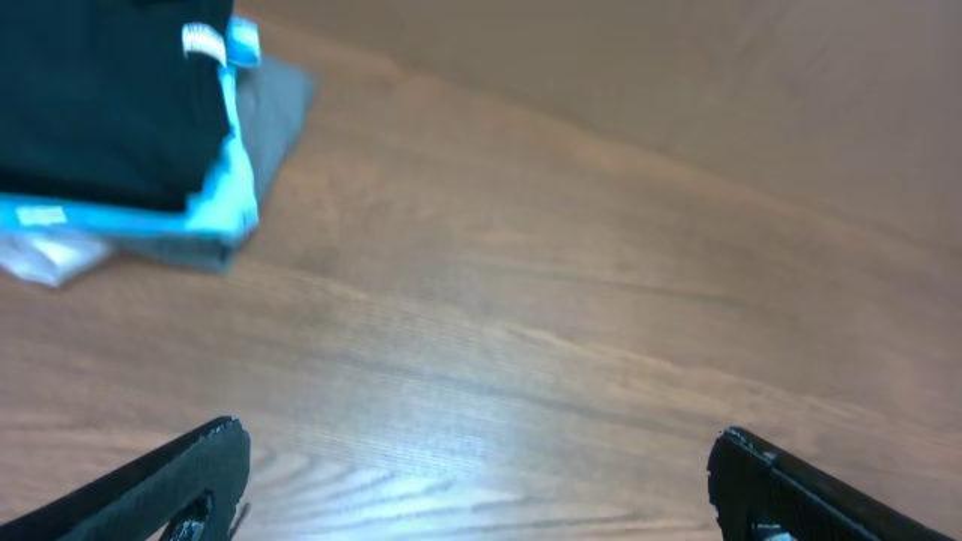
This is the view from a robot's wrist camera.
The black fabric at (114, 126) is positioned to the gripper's left.
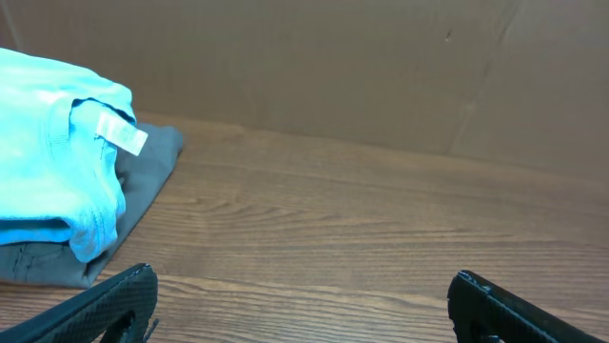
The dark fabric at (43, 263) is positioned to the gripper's left.
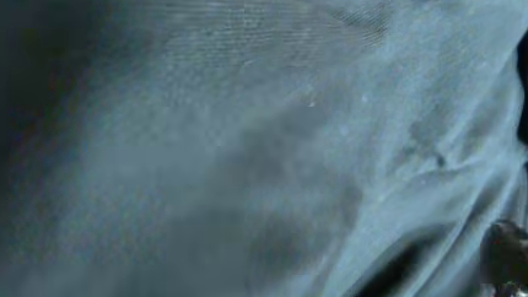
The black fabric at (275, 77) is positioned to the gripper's left.
